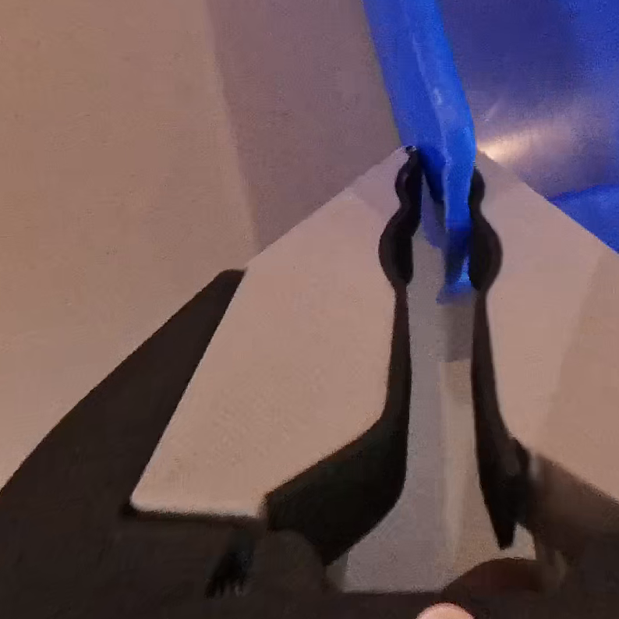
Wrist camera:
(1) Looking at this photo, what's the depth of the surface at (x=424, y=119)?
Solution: 4.6 inches.
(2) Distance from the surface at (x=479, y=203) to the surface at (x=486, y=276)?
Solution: 0.5 inches.
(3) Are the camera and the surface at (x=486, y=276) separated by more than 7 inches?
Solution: No.
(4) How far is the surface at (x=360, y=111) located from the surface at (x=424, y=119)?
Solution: 3.0 inches.
